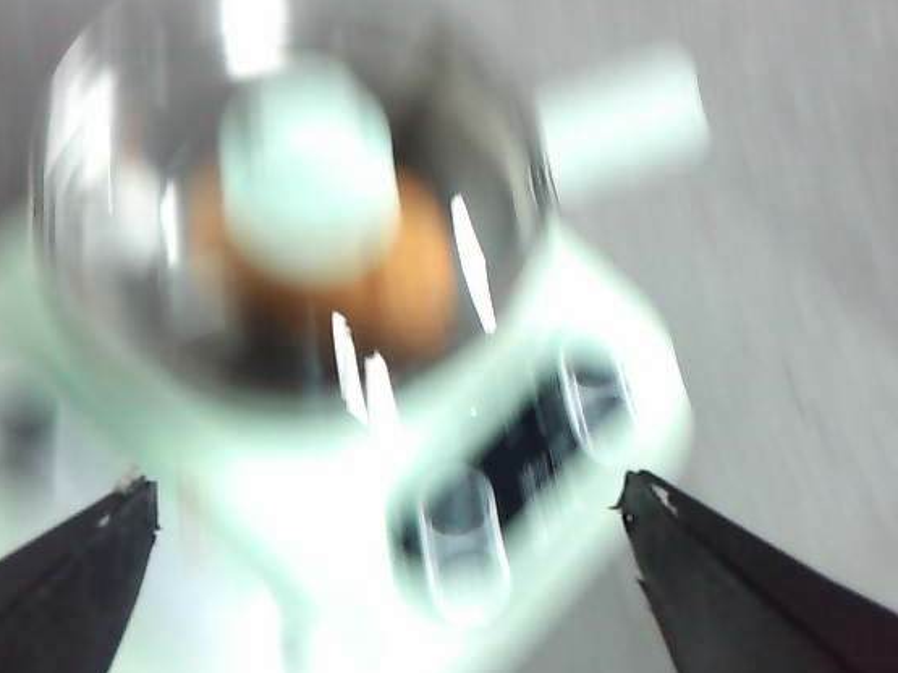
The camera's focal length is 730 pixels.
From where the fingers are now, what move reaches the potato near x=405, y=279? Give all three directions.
It needs 0.3 centimetres to the right, 0.1 centimetres up and 11.9 centimetres forward.
